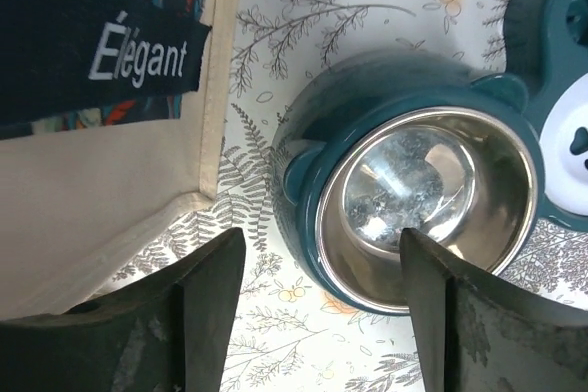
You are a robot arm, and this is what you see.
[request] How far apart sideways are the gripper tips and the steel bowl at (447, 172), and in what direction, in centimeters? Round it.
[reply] right 7 cm
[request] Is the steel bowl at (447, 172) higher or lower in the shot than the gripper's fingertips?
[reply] higher
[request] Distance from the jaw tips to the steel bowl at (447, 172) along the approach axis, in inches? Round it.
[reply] 3 in
